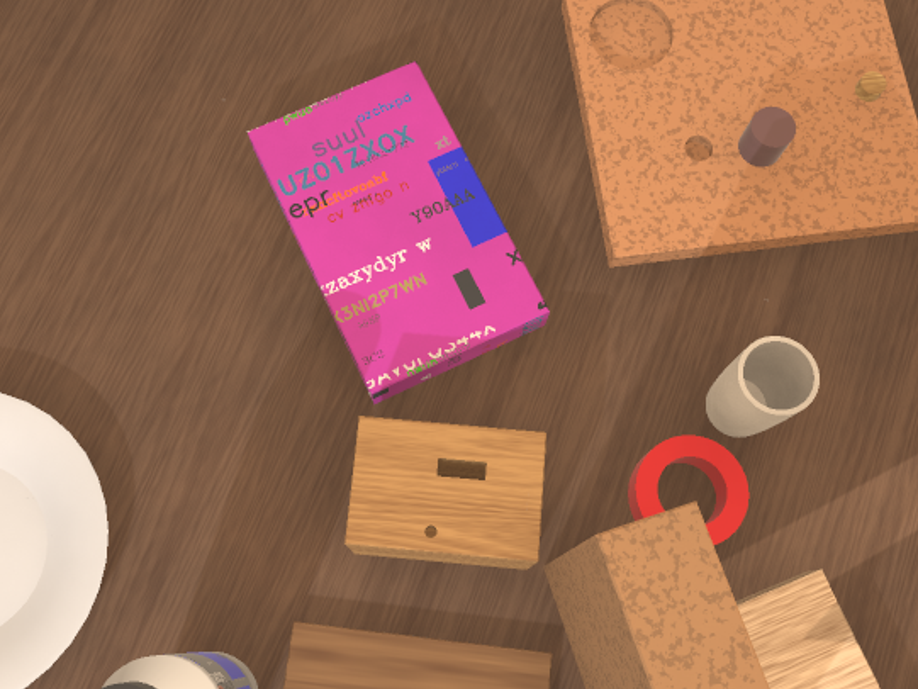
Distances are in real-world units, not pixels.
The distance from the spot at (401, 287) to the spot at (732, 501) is 18 cm.
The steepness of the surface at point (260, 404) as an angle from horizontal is 0 deg.
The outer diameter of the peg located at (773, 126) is 2 cm.
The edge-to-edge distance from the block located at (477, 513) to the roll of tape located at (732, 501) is 5 cm.
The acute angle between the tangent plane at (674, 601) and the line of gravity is 90 deg.
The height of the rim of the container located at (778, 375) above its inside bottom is 6 cm.
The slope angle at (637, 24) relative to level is 0 deg.
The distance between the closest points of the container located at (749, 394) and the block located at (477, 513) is 8 cm.
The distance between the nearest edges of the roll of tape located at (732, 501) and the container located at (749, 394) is 1 cm.
